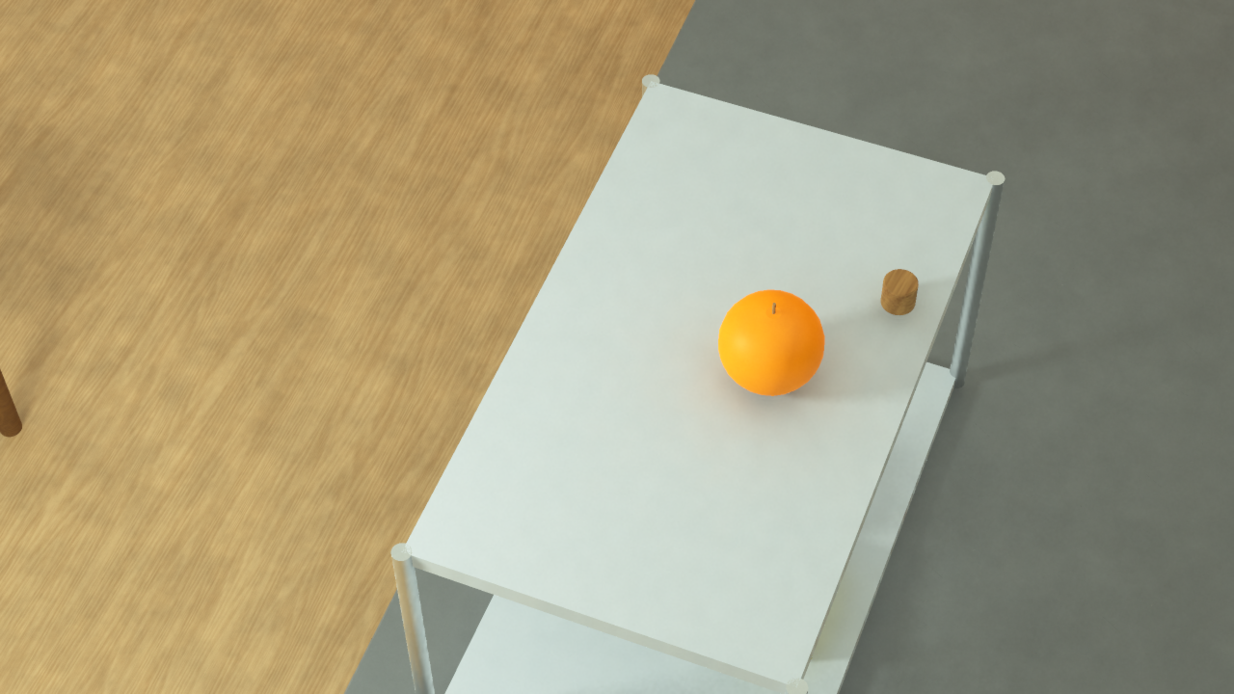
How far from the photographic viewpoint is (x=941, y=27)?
2244mm

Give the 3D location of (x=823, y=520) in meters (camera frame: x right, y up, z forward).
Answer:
(0.146, -0.123, 1.568)

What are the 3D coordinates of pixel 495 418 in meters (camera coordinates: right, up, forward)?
(-0.089, -0.053, 1.623)

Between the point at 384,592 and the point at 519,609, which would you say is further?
the point at 384,592

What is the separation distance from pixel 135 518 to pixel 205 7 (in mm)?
864

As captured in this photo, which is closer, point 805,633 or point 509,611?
point 805,633

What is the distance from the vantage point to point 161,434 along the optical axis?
2.731 meters

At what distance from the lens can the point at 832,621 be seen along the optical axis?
1.816m

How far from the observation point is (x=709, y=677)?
178.7 centimetres

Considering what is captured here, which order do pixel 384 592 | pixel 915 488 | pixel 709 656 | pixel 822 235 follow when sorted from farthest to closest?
pixel 384 592
pixel 915 488
pixel 822 235
pixel 709 656

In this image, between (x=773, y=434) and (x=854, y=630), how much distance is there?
272mm

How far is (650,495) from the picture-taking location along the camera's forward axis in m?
1.582

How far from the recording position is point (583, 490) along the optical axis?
1.585 m

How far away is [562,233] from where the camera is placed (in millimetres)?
2917

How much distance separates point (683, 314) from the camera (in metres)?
1.679

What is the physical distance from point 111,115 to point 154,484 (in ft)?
2.043

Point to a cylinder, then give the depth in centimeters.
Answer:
(899, 292), 165.8 centimeters

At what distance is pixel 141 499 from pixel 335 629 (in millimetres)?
307
